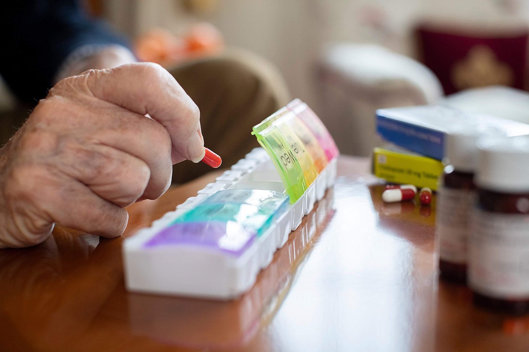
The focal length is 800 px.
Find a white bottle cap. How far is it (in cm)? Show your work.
Pixel: (465, 145)
Edge pixels: (448, 164), (484, 125)
Size in the image = sqrt((484 - 448)**2 + (164 - 125)**2) = 53 px
Actual size ~ 3.0 cm
Depth = focal length * actual size / size in the image = 800 * 3.0 / 53 = 45.3 cm
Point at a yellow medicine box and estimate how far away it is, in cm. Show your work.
Pixel: (406, 168)
Edge pixels: (372, 160), (440, 175)
Size in the image = sqrt((440 - 372)**2 + (175 - 160)**2) = 70 px
Actual size ~ 5.8 cm
Depth = focal length * actual size / size in the image = 800 * 5.8 / 70 = 66.3 cm
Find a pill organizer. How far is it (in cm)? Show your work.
Pixel: (237, 213)
Edge pixels: (134, 290), (328, 132)
Size in the image = sqrt((328 - 134)**2 + (290 - 132)**2) = 250 px
Actual size ~ 15.4 cm
Depth = focal length * actual size / size in the image = 800 * 15.4 / 250 = 49.3 cm
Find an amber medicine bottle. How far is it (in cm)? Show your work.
Pixel: (455, 202)
Edge pixels: (450, 281), (461, 127)
Size in the image = sqrt((461 - 450)**2 + (281 - 127)**2) = 154 px
Actual size ~ 8.8 cm
Depth = focal length * actual size / size in the image = 800 * 8.8 / 154 = 45.7 cm
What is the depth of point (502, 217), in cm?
41.7
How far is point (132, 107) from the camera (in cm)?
51.7
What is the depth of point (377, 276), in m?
0.48
